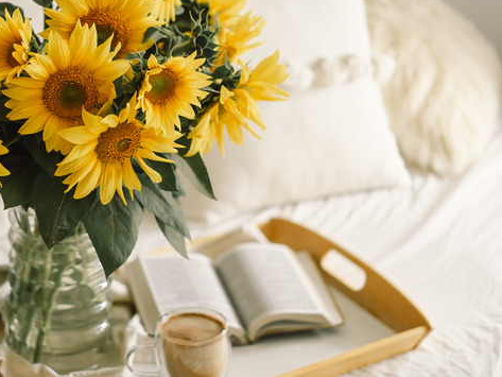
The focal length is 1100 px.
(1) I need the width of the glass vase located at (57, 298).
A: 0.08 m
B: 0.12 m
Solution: B
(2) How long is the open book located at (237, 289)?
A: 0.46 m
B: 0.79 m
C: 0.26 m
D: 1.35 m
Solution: C
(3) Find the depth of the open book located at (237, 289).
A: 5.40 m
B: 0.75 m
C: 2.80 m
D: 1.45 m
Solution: D
